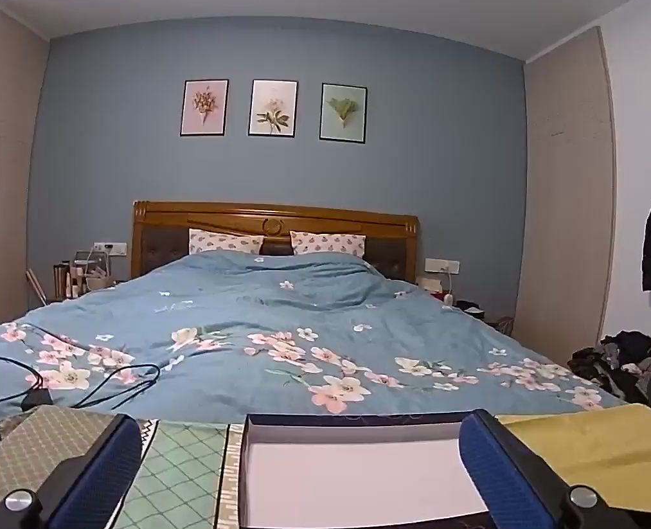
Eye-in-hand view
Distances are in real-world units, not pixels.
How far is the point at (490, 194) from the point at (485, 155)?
280mm

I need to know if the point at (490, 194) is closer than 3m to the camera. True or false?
True

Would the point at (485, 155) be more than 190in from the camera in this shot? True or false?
False

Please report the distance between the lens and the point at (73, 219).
2332mm

